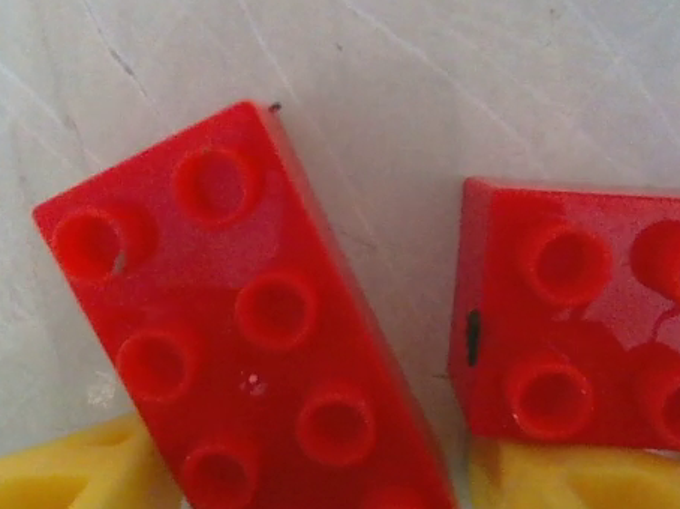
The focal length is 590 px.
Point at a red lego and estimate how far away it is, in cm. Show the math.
Position in the image: (632, 321)
Edges: (625, 446), (645, 196)
Size in pixels = √((645 - 625)² + (446 - 196)²) = 251 px
True size ≈ 3.0 cm
Depth = focal length · true size / size in pixels = 590 · 3.0 / 251 = 7.1 cm
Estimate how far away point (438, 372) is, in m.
0.092
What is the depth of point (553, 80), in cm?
8.5
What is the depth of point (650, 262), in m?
0.068
